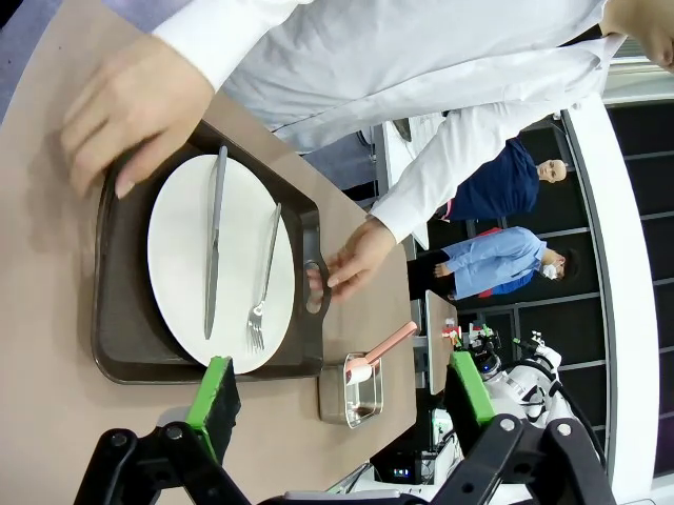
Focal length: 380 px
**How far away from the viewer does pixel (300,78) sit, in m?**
0.525 m.

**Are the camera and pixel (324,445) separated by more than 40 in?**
No.

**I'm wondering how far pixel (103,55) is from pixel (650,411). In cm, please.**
533.4 cm.

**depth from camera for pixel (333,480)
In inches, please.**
23.9 in.

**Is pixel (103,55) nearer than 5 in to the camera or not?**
No.

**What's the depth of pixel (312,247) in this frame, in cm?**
63.2 cm.

